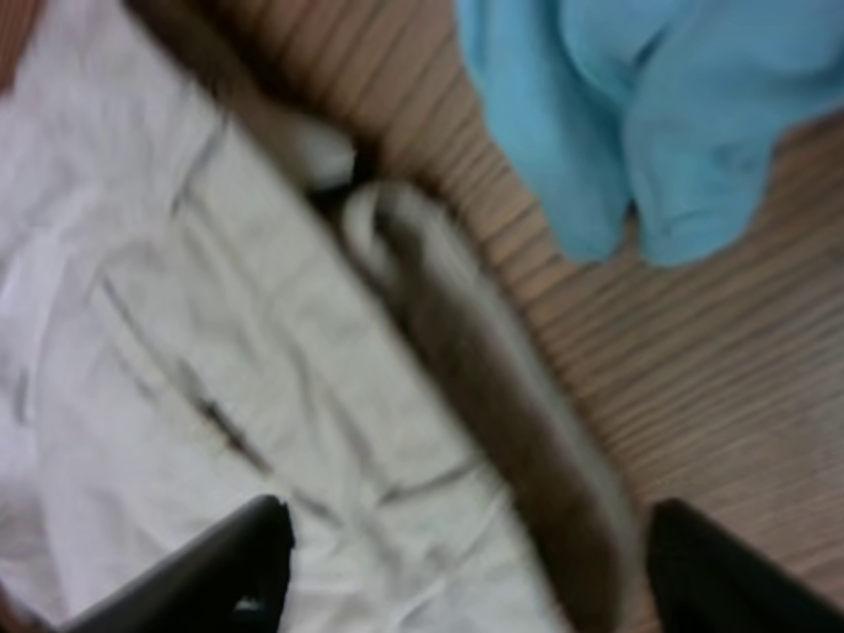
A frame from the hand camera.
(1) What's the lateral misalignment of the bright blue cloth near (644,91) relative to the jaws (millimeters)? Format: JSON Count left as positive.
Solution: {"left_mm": -42}
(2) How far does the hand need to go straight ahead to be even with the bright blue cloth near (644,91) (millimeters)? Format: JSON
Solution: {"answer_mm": 77}
